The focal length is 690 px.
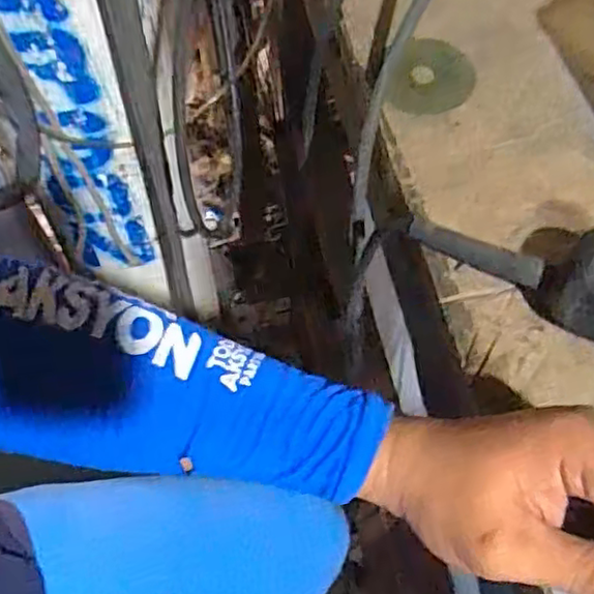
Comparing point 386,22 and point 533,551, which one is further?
point 386,22

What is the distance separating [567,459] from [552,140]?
0.887 ft

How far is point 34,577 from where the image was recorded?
16.30 inches

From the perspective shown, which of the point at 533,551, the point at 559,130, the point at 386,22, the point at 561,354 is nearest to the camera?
the point at 533,551

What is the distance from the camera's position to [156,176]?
84.8 centimetres

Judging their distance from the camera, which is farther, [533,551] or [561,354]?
[561,354]

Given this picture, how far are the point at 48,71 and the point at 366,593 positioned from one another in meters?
0.835

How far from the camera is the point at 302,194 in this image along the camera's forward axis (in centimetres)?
134.9

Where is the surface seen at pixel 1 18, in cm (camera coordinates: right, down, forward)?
(-26.1, -24.0, 64.3)

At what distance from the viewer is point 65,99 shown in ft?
2.410

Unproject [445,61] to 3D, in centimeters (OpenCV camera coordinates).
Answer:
(10.3, -16.0, 50.7)

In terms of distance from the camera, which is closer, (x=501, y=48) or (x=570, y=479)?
(x=570, y=479)

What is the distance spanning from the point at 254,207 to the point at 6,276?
1.057 m

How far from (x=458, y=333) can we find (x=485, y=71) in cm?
20.8

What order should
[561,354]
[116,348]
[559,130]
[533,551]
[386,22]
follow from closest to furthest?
[533,551], [116,348], [561,354], [559,130], [386,22]

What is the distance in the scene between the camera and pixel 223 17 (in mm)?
1019

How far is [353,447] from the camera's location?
12.39 inches

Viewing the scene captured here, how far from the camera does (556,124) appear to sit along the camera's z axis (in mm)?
480

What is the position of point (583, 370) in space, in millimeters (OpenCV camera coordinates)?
(161, 44, 387)

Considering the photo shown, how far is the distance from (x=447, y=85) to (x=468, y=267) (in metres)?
0.150

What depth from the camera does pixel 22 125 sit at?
2.359 feet

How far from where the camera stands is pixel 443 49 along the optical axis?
20.13 inches

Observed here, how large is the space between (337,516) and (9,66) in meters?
0.524
